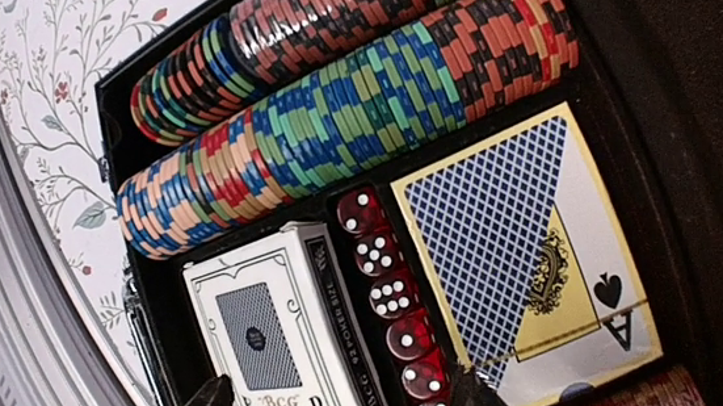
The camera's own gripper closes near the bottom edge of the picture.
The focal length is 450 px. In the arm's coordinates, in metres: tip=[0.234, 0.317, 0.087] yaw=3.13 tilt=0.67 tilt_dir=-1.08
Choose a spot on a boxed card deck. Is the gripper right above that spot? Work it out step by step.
Boxed card deck: at (282, 361)
Spot straight below the gripper: (401, 337)
Gap right in the image ≈ -0.040 m
Gap up in the image ≈ -0.008 m
Image right, in the arm's axes = (cos(yaw), sin(yaw)) = (cos(3.13), sin(3.13)) = (-1.000, 0.012)
Image up, in the arm's axes = (-sin(yaw), cos(yaw)) = (-0.012, -1.000)
Move = gap right × image right + gap up × image up = -0.040 × (-1.000, 0.012) + (-0.008) × (-0.012, -1.000) = (0.040, 0.008) m
Target = tip + move = (0.234, 0.317) + (0.040, 0.008) = (0.274, 0.325) m
Length of the move = √(0.040² + 0.008²) = 0.041 m
Lined up (within 0.02 m)? 0.041 ≥ 0.02, so no
